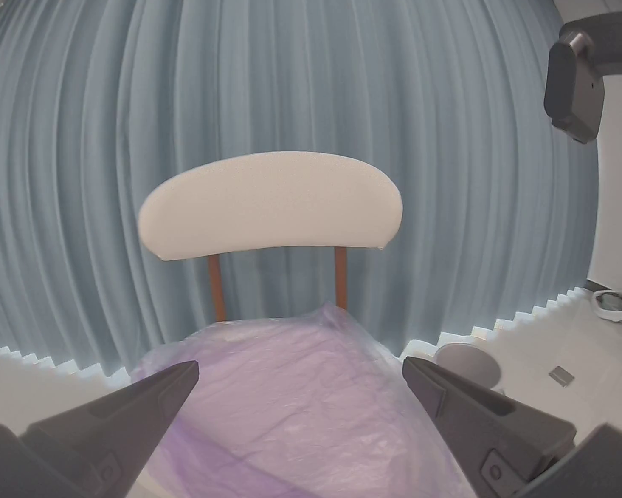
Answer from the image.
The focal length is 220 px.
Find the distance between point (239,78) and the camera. 21.0 inches
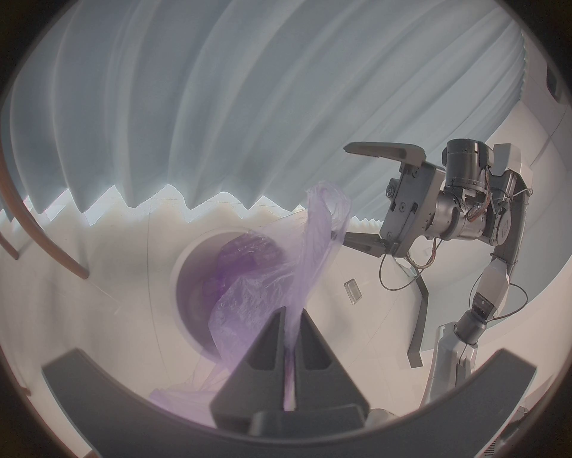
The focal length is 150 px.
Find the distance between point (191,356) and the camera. 9.8 inches
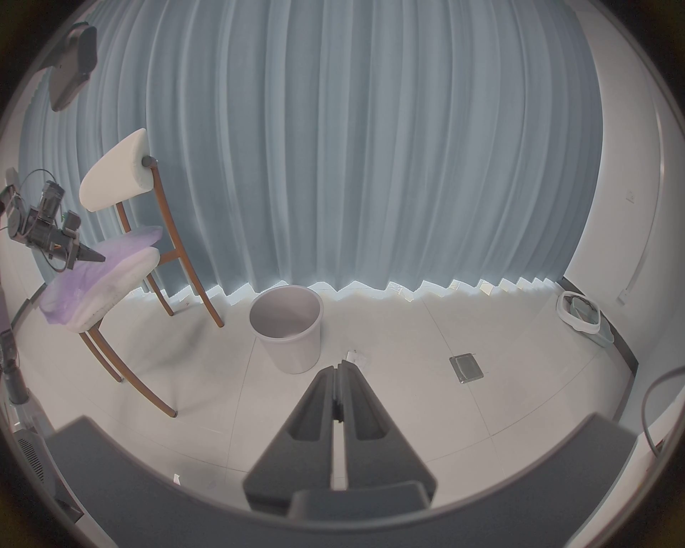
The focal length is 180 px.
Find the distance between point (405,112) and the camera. 18.6 inches
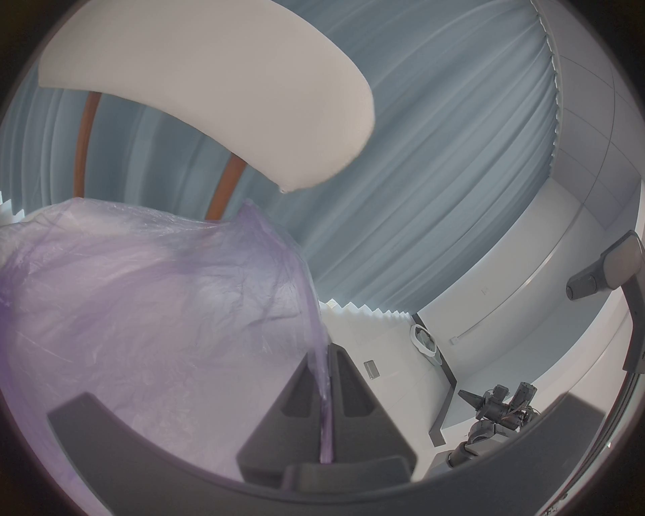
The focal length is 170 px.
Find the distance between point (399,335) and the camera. 57.7 inches
